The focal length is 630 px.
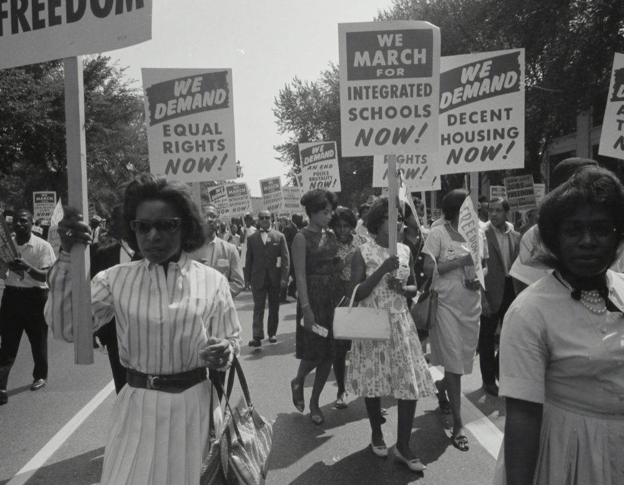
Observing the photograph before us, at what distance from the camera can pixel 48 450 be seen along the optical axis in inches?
201

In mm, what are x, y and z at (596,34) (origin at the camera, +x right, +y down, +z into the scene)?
(7455, -5457, 16630)

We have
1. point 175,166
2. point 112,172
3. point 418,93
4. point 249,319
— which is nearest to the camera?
point 418,93

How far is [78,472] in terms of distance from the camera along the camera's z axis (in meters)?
4.65

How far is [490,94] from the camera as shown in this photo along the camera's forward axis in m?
6.62

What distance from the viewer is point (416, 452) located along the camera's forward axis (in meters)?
5.01

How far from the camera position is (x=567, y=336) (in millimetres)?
1975

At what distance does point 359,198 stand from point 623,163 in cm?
2257

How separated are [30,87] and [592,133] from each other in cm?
2272

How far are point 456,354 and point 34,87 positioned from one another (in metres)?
20.0

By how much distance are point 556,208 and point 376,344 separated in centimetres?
289

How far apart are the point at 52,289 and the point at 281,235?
7.94 metres

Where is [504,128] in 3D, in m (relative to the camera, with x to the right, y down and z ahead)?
(2.00, -1.18, 6.58)

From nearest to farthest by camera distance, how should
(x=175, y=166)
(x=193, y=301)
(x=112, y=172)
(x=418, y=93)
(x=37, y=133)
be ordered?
1. (x=193, y=301)
2. (x=418, y=93)
3. (x=175, y=166)
4. (x=37, y=133)
5. (x=112, y=172)

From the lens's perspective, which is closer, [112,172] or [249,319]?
[249,319]

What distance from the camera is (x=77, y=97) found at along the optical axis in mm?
2958

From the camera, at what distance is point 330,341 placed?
238 inches

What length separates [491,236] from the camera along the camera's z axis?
699 centimetres

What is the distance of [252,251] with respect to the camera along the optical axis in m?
10.3

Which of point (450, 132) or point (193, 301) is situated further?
point (450, 132)

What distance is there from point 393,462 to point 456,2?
29.3 meters

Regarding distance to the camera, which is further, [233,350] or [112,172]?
[112,172]

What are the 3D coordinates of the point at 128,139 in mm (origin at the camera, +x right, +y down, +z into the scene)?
(-10099, -5678, 34551)
